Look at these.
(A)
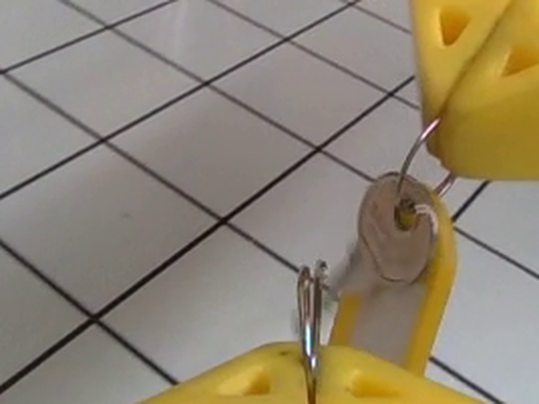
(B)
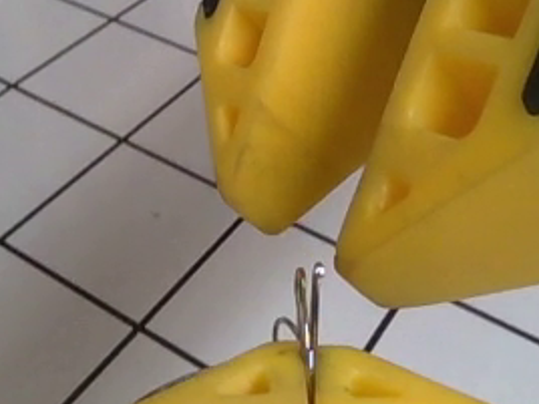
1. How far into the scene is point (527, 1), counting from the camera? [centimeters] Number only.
9
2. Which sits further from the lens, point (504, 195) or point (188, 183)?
point (188, 183)
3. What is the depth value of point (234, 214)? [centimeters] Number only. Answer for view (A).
48
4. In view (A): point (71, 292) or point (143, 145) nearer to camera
point (71, 292)
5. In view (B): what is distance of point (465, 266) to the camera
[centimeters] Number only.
11
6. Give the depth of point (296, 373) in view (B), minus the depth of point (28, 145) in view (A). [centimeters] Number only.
-41
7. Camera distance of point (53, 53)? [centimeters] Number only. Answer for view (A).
57
